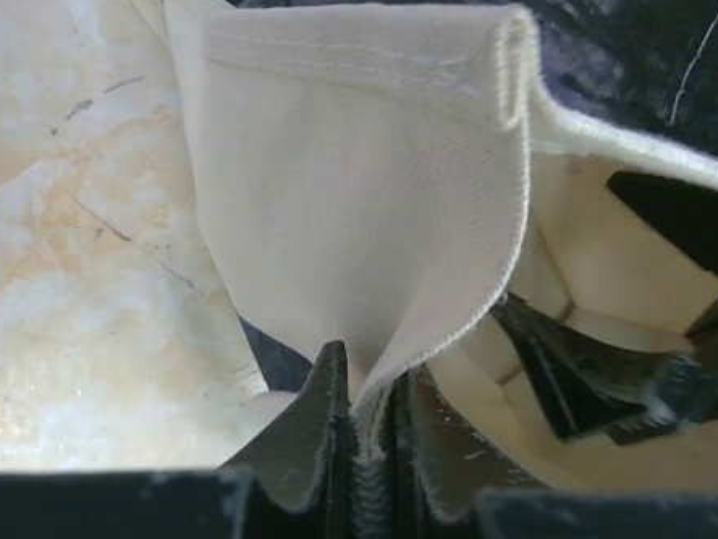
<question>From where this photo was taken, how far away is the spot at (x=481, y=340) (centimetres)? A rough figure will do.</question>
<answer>41 cm</answer>
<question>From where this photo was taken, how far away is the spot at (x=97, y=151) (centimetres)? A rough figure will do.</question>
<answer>29 cm</answer>
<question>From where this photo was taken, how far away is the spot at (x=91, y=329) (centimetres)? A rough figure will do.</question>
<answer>29 cm</answer>
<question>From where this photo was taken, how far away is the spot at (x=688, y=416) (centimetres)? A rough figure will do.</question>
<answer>19 cm</answer>
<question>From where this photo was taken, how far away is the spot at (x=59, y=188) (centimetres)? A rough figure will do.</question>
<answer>28 cm</answer>
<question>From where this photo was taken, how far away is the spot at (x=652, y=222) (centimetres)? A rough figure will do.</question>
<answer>32 cm</answer>
